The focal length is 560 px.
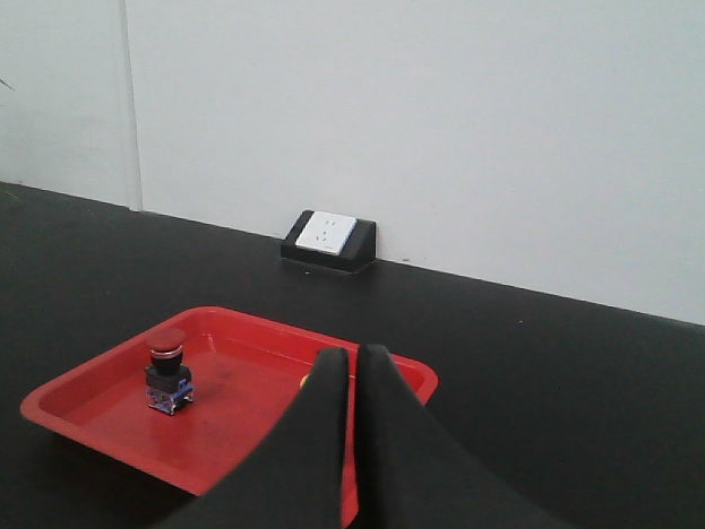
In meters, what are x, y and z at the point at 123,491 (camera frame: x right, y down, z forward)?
(-0.186, 0.185, 0.464)

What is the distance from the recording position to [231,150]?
1086 mm

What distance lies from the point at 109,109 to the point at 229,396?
0.865 meters

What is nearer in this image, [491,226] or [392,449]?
[392,449]

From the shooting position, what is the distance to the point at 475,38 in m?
0.819

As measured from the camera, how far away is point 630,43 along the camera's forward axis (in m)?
0.735

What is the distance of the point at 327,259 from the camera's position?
0.948 meters

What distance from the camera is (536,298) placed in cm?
86.8

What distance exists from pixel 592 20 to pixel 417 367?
52.6 centimetres

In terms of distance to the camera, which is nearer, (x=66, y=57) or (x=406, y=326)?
(x=406, y=326)

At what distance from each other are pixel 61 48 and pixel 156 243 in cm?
52.8

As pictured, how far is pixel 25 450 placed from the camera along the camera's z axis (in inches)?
19.88

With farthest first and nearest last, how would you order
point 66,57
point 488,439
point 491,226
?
point 66,57
point 491,226
point 488,439

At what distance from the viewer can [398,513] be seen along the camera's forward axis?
0.207ft

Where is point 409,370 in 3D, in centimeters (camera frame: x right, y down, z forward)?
(6.0, 11.3, 60.2)

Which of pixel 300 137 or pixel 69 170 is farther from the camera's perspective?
pixel 69 170

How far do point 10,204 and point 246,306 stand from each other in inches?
30.89

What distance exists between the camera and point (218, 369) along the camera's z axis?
0.634 metres

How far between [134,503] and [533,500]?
12.77 inches

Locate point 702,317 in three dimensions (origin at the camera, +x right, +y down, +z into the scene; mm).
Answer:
(495, 74, 803)

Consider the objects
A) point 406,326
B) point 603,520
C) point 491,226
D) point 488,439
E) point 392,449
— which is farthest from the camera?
point 491,226

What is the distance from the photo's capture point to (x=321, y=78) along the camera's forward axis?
95.1cm

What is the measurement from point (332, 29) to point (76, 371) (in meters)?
0.653
